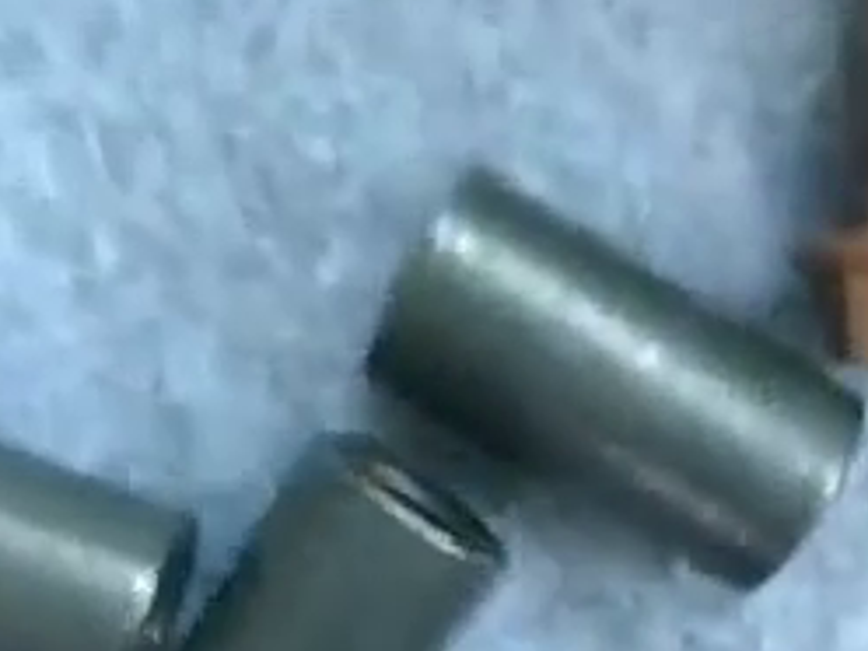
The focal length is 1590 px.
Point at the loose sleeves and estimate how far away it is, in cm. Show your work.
Position in the image: (614, 379)
Edge pixels: (405, 264), (824, 504)
Apparent span = sqrt((824 - 405)^2 + (504 - 264)^2) = 483 px
True span: about 3.5 cm
Depth = focal length * true span / apparent span = 1590 * 3.5 / 483 = 11.5 cm
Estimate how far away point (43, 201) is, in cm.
13.2
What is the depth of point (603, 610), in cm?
13.3
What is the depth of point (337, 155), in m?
0.131
